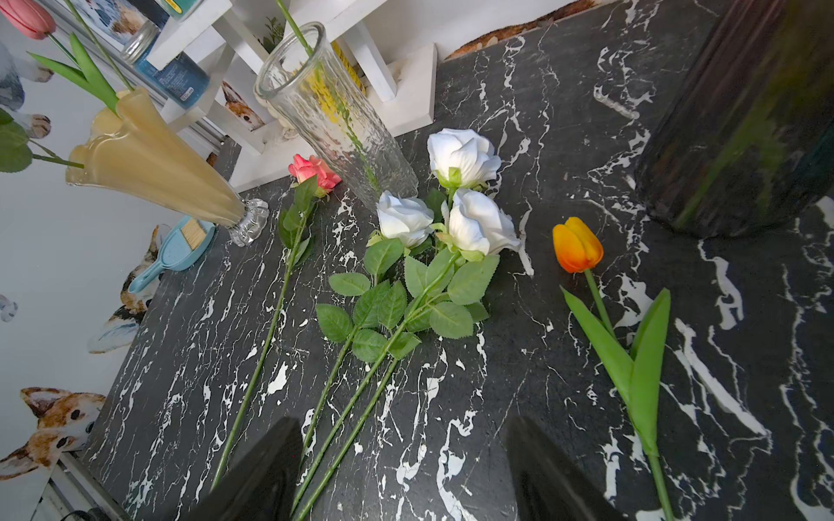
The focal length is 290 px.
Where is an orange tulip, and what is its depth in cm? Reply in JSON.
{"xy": [577, 245], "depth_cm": 24.3}
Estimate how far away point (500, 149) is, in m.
0.355
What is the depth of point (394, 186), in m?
0.359
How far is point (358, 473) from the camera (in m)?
0.293
